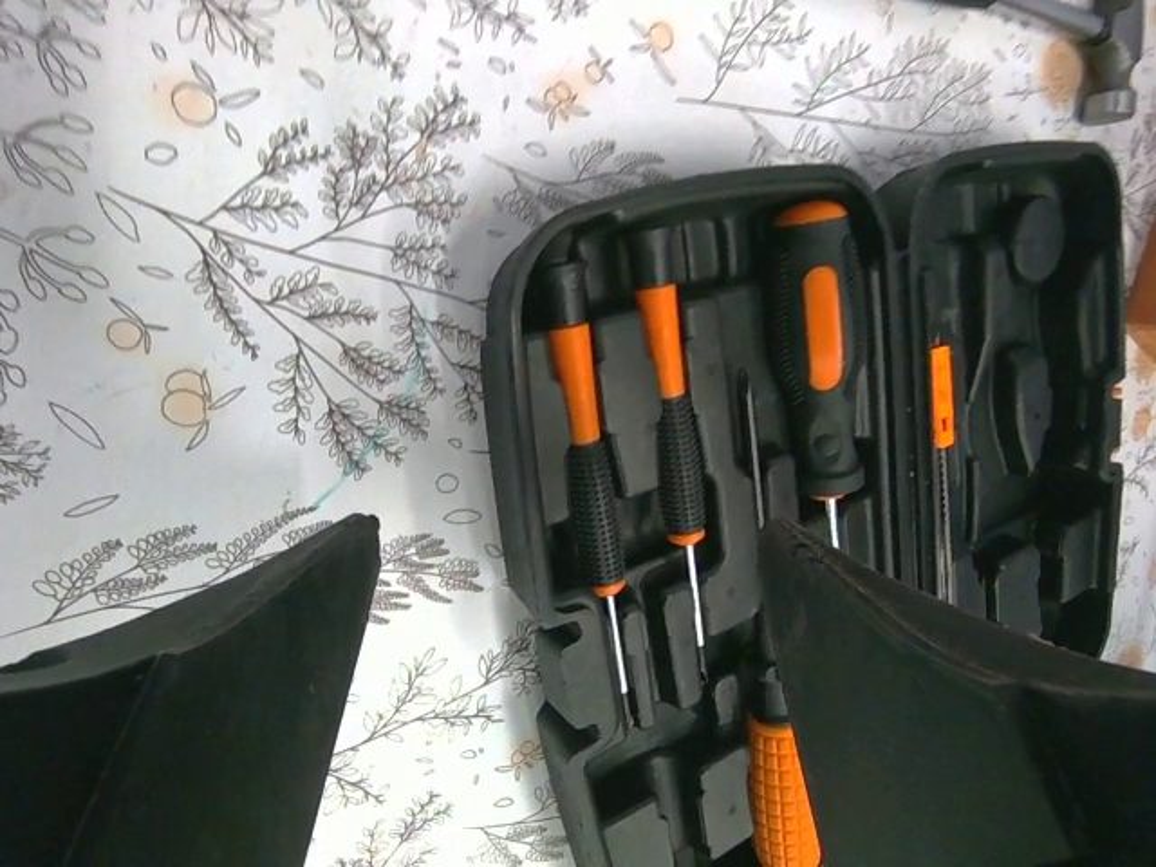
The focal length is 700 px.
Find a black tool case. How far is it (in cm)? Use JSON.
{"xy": [958, 239], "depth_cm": 28.5}
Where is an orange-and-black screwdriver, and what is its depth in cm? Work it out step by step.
Location: (817, 302)
Opposite edges: (816, 201), (819, 499)
Apparent span = sqrt((819 - 816)**2 + (499 - 201)**2) = 298 px
True span ~ 9.7 cm
Depth = focal length * true span / apparent span = 700 * 9.7 / 298 = 22.8 cm
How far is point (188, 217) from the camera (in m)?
0.161
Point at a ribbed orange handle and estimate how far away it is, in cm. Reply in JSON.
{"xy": [781, 804], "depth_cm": 24.3}
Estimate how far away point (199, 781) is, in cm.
8.0
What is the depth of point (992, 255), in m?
0.279
